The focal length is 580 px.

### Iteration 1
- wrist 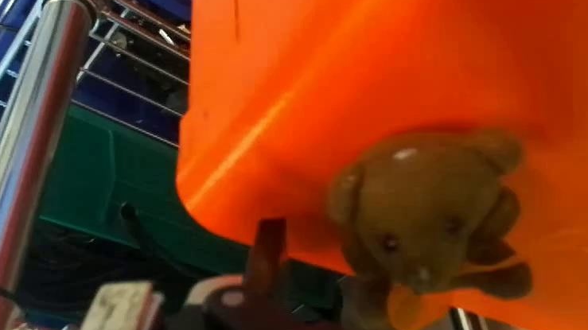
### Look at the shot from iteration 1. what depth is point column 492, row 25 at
~4.6 inches

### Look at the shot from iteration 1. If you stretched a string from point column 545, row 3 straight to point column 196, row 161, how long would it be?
~3.5 inches


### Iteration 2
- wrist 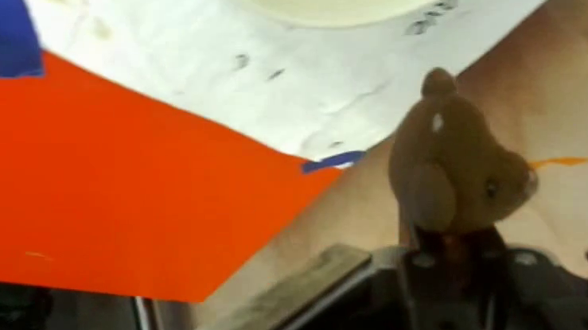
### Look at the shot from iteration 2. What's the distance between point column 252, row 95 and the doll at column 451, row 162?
~6.2 inches

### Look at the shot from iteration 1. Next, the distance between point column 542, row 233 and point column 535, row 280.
~1.2 inches

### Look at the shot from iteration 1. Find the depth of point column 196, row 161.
~6.0 inches

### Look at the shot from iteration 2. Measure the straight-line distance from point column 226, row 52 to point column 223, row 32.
~0.4 inches

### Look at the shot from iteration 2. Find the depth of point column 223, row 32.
~9.6 inches

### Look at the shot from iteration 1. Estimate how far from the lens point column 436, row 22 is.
~4.6 inches

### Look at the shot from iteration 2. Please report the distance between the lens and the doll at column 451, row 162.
~5.1 inches

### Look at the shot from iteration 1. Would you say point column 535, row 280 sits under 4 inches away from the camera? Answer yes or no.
no

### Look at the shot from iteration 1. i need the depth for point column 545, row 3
~4.5 inches

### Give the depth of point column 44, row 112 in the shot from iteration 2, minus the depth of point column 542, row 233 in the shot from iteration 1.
3.0 inches

